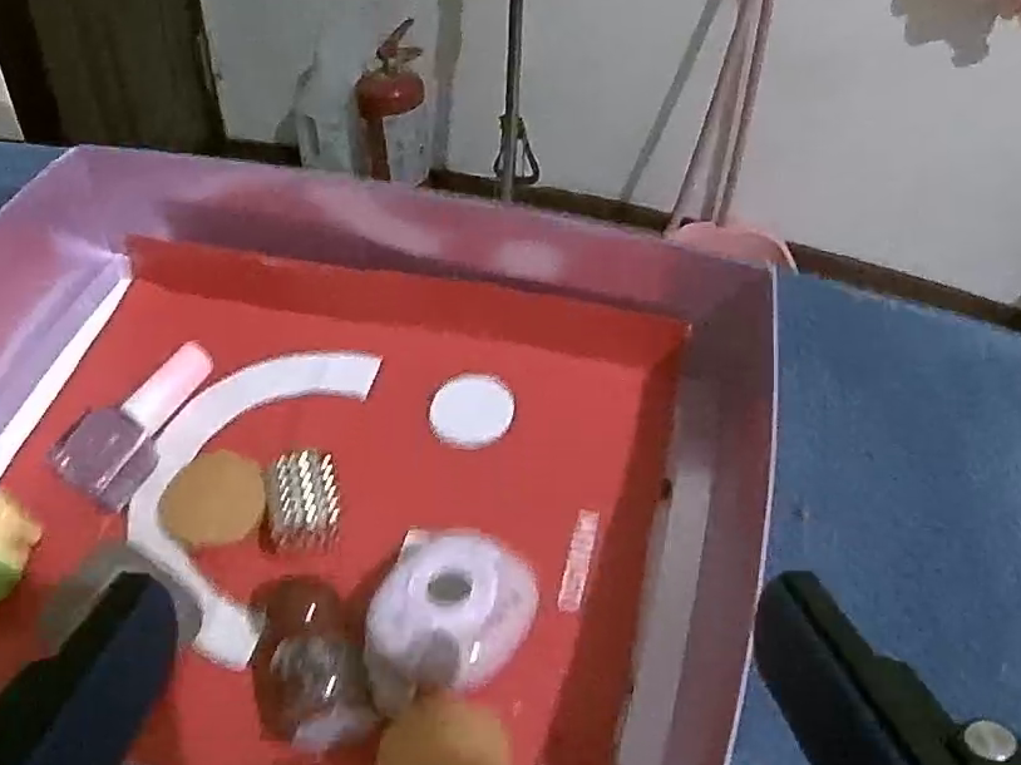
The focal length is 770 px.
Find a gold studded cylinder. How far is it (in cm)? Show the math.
Pixel: (306, 501)
Edges: (300, 451), (305, 546)
Span in the image = √((305 − 300)² + (546 − 451)²) = 95 px
Physical span ≈ 3.3 cm
Depth = focal length × physical span ÷ span in the image = 770 × 3.3 ÷ 95 = 26.7 cm
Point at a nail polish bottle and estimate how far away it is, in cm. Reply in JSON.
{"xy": [122, 432], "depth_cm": 27.4}
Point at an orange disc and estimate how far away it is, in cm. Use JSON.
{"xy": [212, 499], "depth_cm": 25.9}
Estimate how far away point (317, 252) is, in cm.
32.5
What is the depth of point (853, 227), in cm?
132.4
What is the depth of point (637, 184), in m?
1.430
